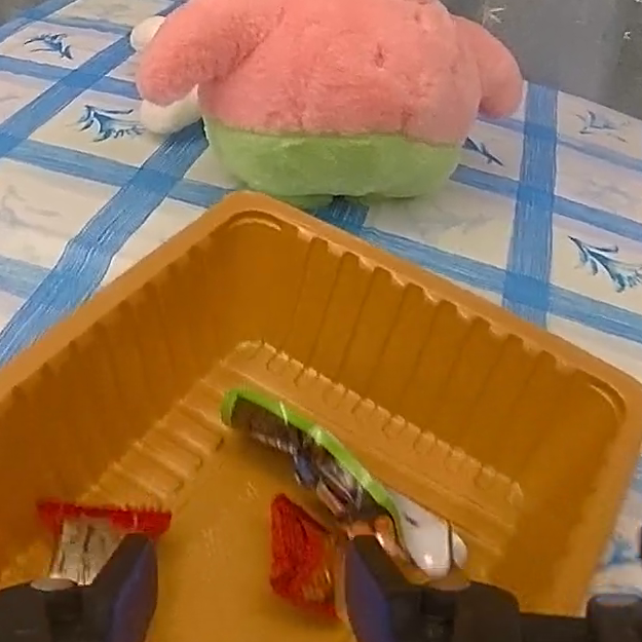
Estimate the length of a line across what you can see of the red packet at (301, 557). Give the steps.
Physical size ≈ 4.0 cm
Edges: (301, 507), (301, 610)
Size in pixels = 610 - 507 = 103 px
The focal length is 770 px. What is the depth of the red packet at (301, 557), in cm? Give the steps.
Distance from the camera = focal length × physical size / size in pixels = 770 × 4.0 / 103 = 29.9 cm
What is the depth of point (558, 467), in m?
0.31
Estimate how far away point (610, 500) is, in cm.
25.4
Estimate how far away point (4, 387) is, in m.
0.27
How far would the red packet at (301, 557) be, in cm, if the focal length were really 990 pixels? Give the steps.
Distance from the camera = focal length × physical size / size in pixels = 990 × 4.0 / 103 = 38.4 cm
